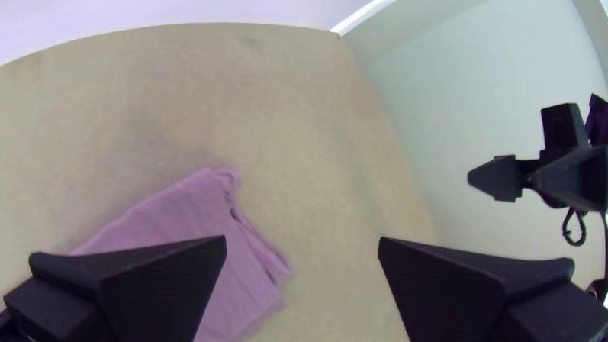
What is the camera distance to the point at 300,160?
344 mm

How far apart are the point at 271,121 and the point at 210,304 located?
8.88 inches

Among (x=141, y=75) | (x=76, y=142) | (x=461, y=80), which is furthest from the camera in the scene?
(x=461, y=80)

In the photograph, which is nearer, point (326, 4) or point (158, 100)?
point (158, 100)

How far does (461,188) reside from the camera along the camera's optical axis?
3.165 feet

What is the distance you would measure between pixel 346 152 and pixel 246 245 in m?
0.24

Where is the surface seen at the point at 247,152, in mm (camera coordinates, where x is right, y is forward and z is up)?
(-63, 291, 21)

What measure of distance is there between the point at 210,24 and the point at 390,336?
21.88 inches

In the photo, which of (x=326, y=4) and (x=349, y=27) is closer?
(x=326, y=4)

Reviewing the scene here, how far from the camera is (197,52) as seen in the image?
0.925ft

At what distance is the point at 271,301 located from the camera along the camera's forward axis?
9.76 inches

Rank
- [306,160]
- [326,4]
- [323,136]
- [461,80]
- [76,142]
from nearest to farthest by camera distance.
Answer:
[76,142]
[306,160]
[323,136]
[326,4]
[461,80]

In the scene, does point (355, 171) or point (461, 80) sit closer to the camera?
point (355, 171)

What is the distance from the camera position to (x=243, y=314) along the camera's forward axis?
8.77 inches

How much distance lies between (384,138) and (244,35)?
34.7cm

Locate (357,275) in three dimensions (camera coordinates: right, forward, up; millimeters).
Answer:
(77, 351, -148)

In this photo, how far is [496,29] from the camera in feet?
2.90

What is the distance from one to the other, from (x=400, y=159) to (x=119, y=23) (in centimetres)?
60.6

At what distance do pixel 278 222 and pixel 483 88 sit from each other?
3.812 feet

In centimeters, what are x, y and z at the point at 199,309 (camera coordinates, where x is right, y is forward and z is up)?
(-3.8, 8.1, -5.0)

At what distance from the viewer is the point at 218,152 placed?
0.27 m

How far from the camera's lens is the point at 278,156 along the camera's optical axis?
321 millimetres

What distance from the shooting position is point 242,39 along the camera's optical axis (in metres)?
0.34
